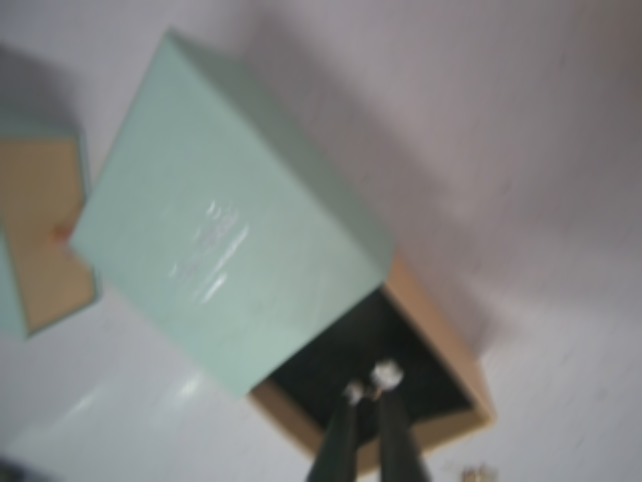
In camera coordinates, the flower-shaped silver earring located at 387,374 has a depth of 13 cm.
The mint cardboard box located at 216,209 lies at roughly 9 cm from the camera.
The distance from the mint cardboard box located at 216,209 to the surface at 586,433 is 20 cm.
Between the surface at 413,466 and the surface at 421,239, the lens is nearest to the surface at 413,466.
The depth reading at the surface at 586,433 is 13 cm.
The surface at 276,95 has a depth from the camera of 11 cm.
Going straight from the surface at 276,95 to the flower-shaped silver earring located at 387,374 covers 13 cm.
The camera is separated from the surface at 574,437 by 13 cm.
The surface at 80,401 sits 21 cm from the camera.
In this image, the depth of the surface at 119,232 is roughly 11 cm.
